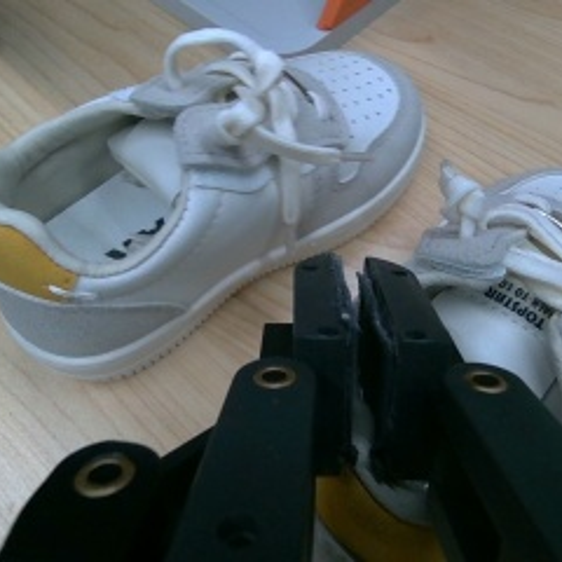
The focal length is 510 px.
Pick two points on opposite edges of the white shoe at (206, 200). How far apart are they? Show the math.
True size ≈ 6.5 cm
Opposite edges: (138, 88), (254, 277)
Size in the image = √((254 − 138)² + (277 − 88)²) = 222 px
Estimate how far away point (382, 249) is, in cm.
19.3
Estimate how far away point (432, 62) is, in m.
0.240
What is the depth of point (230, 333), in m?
0.176
